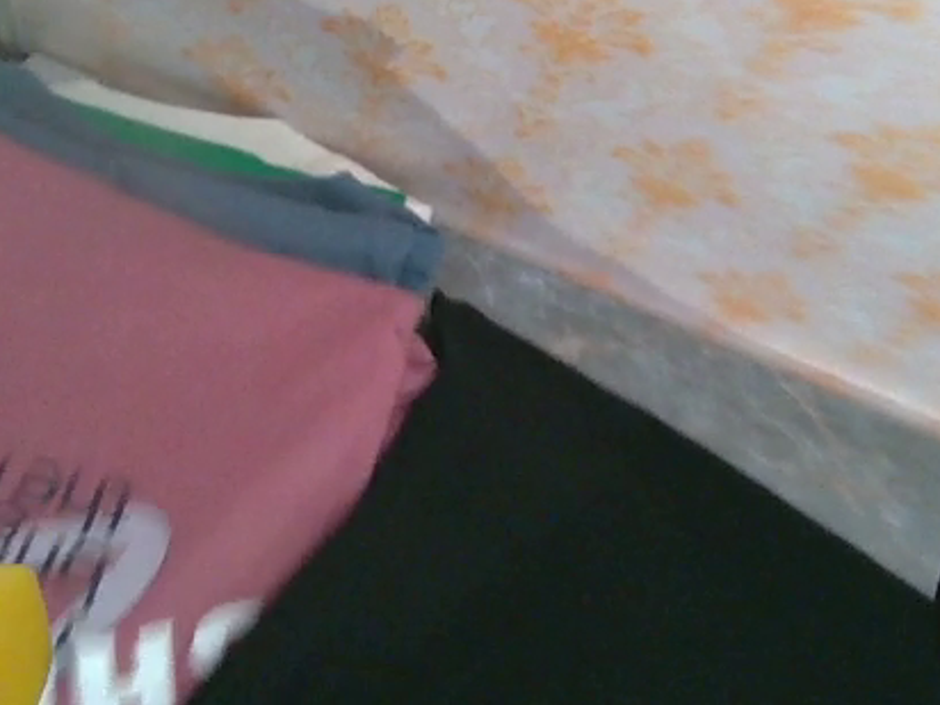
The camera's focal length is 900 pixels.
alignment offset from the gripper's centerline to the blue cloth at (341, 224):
5.9 cm to the left, 7.5 cm down
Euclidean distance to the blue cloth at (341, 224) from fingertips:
27.8 cm
